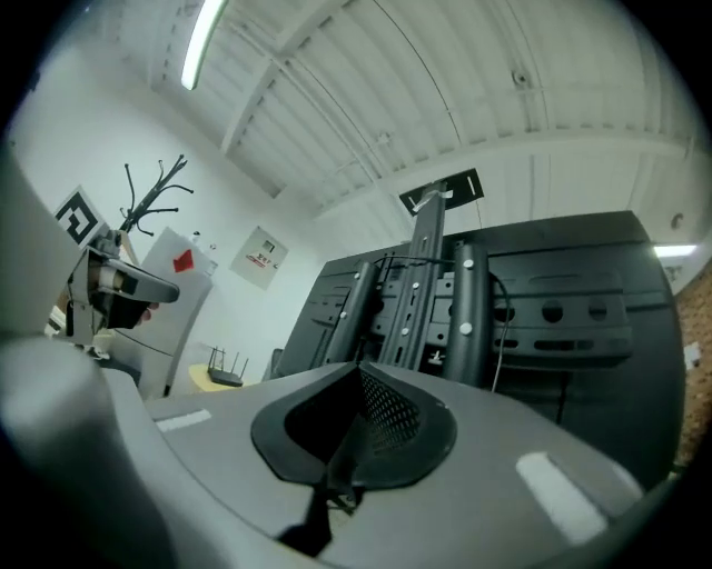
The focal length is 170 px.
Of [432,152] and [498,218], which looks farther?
[498,218]

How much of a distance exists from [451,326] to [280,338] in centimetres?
205.7

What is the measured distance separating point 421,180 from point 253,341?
231.5 cm

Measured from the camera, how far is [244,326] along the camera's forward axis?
152.7cm

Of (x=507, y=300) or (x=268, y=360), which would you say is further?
(x=268, y=360)

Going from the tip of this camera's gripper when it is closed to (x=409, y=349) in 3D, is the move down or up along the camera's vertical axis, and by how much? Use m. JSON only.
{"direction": "down", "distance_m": 0.053}

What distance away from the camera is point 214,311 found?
1309mm

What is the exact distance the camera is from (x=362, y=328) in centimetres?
31.2

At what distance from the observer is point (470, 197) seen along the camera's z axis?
1.386 ft

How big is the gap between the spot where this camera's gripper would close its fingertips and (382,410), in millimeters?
40

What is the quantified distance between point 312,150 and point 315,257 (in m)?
1.33

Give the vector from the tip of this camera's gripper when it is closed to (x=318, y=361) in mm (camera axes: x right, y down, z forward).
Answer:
(-116, 200, 379)

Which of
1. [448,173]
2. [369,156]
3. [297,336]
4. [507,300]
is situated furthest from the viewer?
[369,156]

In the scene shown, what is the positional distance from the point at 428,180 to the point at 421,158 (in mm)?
226

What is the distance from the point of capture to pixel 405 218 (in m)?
1.92

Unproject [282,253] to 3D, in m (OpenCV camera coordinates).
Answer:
(-0.914, -0.328, 1.889)

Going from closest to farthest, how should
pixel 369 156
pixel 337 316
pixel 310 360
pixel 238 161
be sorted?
pixel 337 316 → pixel 310 360 → pixel 369 156 → pixel 238 161

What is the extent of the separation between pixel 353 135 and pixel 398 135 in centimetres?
41.0

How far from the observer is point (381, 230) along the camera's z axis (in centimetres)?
225.8

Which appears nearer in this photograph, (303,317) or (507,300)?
(507,300)

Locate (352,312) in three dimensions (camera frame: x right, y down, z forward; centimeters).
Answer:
(-1.1, 6.1, 31.5)

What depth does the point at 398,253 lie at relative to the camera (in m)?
0.54

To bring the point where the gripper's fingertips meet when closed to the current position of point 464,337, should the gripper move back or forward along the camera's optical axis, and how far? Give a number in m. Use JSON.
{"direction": "forward", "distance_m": 0.057}

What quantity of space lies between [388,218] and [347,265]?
1.57 metres

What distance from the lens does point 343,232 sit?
256.1cm

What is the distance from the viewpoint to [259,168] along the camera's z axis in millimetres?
1790

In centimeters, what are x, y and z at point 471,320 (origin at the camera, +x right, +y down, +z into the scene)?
(13.0, 4.5, 16.8)
